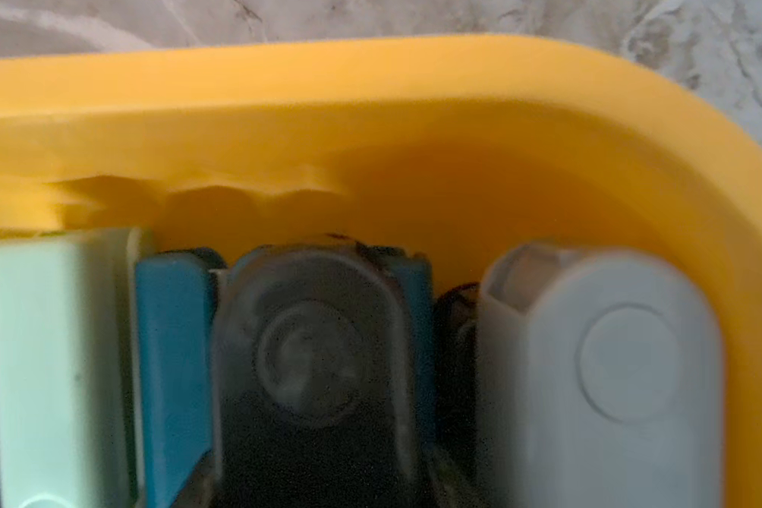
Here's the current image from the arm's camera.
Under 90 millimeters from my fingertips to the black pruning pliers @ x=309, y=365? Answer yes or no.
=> Yes.
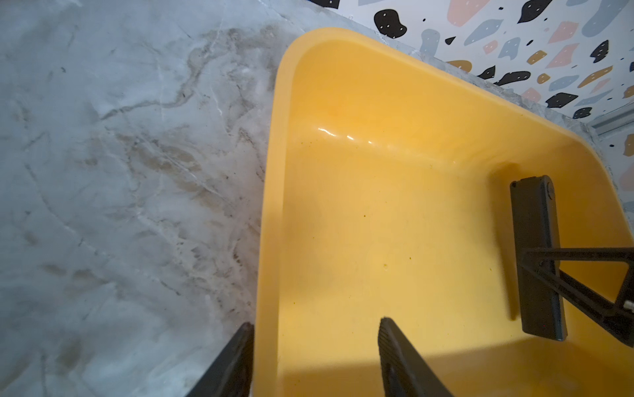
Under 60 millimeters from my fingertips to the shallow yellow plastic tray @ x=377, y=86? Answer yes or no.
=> No.
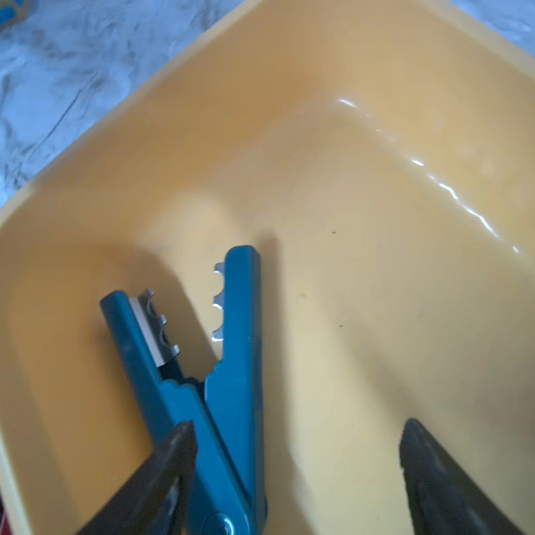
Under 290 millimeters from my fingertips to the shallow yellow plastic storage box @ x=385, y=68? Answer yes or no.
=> Yes.
